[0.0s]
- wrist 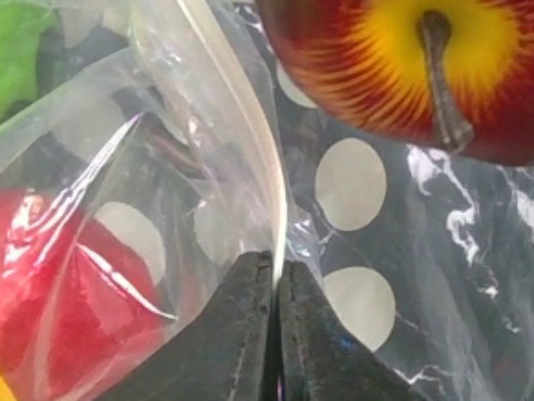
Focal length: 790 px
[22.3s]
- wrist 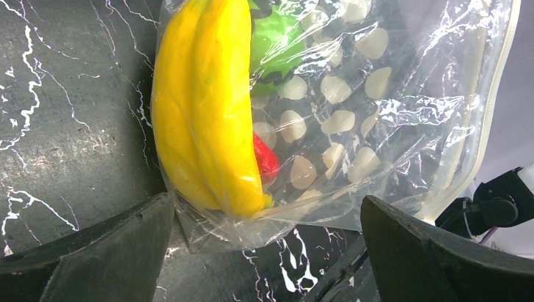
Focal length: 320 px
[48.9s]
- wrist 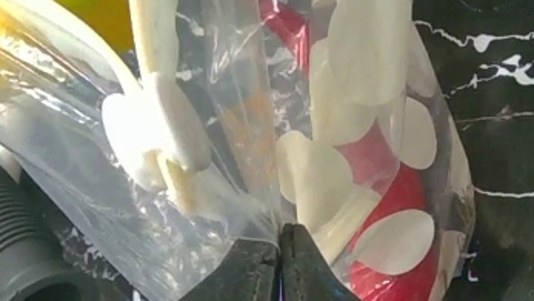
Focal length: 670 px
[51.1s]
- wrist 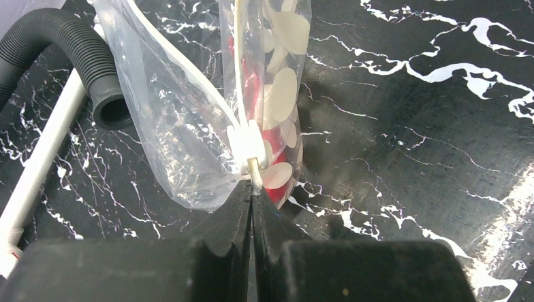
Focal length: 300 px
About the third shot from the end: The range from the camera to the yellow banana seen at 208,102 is 178 millimeters.
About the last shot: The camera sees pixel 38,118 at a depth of 443 millimeters.
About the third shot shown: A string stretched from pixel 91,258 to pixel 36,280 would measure 76 millimeters.
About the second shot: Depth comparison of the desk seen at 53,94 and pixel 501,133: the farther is pixel 501,133.
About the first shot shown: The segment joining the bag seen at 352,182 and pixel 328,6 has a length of 199 millimeters.
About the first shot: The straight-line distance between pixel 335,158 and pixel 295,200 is 26 millimeters.
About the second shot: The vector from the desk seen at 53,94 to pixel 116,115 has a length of 37 millimeters.
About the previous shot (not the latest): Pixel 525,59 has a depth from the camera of 236 millimeters.
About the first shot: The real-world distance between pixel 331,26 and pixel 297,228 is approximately 182 millimeters.
